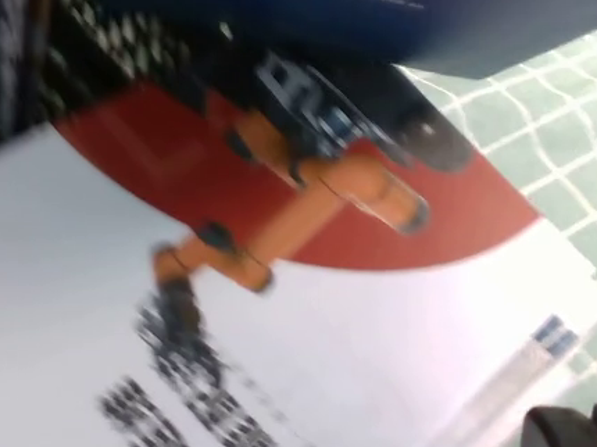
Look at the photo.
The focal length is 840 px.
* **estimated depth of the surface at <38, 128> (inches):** 15.1
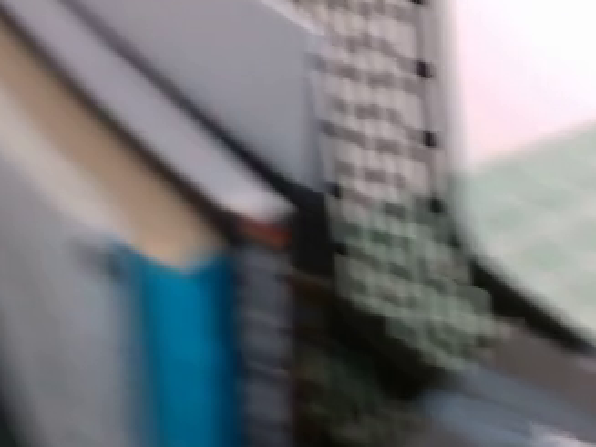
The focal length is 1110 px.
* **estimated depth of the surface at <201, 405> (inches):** 13.3
